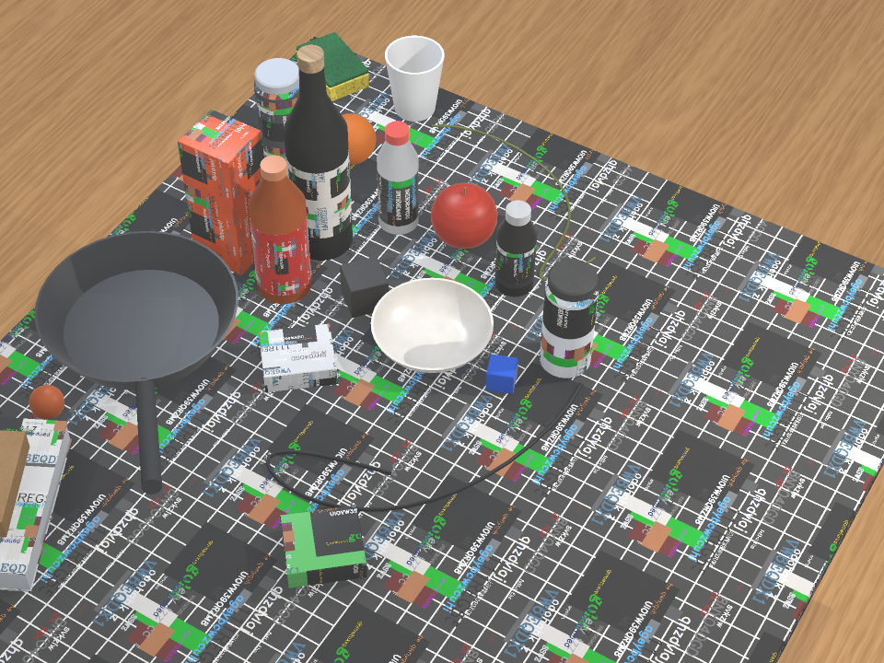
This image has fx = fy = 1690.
camera range to the cup at [414, 75] (m): 2.20
measured depth of the box at [222, 185] (m): 1.98
the pan at [137, 319] to the cup at [414, 75] straight line (m): 0.49
sensor-to-pixel [102, 513] distance (m): 1.86
the pan at [137, 319] depth from viewpoint (m): 2.04
distance from camera to pixel [556, 308] (m): 1.89
pixel [143, 360] depth (m): 1.99
